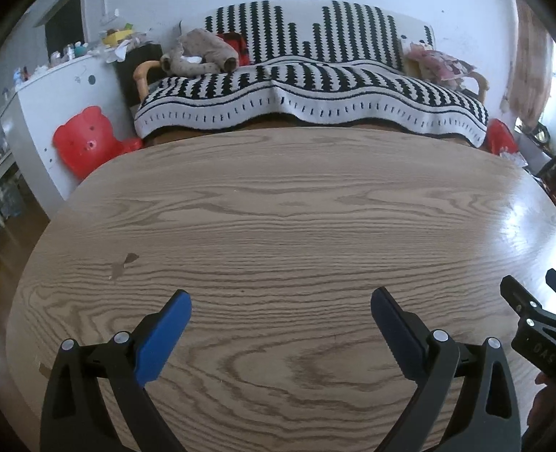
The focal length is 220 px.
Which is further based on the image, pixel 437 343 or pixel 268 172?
pixel 268 172

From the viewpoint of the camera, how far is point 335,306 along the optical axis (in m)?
0.159

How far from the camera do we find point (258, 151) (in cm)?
32.4

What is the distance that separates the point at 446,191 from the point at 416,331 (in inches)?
10.64

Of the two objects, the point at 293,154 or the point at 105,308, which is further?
the point at 293,154

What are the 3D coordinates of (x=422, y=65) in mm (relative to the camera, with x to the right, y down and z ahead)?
(793, -881, 777)

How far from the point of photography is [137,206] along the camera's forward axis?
26.1 cm

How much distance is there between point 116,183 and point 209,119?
563mm

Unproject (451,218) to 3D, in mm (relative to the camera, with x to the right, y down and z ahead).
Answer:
(211, -10, 210)

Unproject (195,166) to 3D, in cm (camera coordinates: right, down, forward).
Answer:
(-12.5, -9.1, 31.3)

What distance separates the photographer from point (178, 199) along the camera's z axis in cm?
26.2

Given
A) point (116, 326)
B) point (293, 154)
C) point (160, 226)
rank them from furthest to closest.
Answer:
point (293, 154)
point (160, 226)
point (116, 326)

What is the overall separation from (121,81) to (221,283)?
1685mm

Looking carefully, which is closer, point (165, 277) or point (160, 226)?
point (165, 277)

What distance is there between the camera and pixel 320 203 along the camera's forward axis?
0.237 meters

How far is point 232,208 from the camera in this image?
0.241m

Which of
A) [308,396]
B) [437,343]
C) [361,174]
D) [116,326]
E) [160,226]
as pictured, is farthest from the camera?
[361,174]

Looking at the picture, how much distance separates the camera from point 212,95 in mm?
708

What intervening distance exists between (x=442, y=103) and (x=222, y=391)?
1091 millimetres

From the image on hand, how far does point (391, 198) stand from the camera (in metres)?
0.238

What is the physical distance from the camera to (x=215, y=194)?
0.261m

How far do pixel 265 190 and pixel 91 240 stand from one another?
0.252 m

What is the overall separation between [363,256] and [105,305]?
0.256 m
